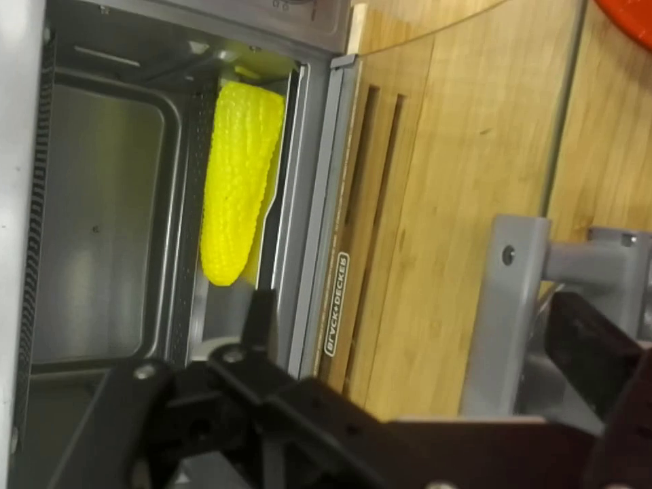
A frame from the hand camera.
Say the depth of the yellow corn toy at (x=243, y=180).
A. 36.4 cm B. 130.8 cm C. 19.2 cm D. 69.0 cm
A
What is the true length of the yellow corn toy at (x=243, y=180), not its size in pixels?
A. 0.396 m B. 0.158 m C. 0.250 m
B
